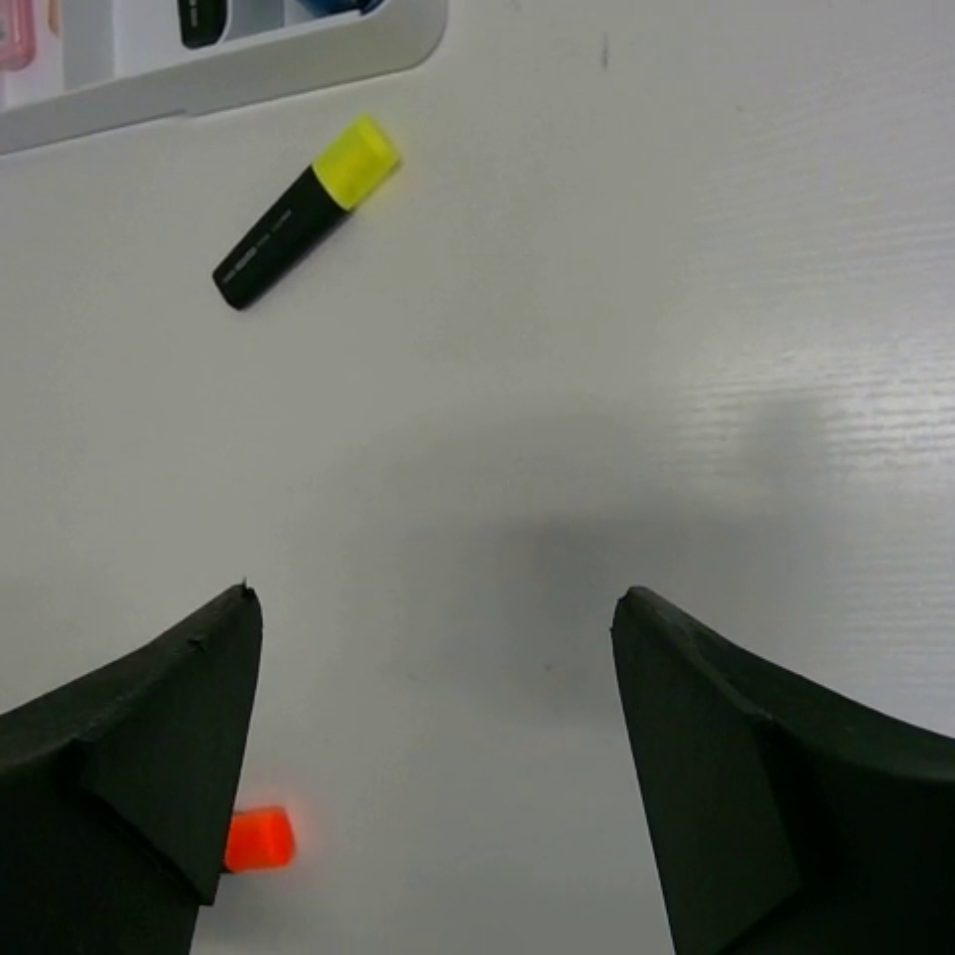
Q1. Moving the white four-compartment tray at [144, 88] away from the photo's centre by pushing: which side is the pusher on, right or left?
A1. right

Q2. If one arm comes in from the left edge of the photo and another from the right, which arm is farther from the white four-compartment tray at [144, 88], left or right?
A2. right

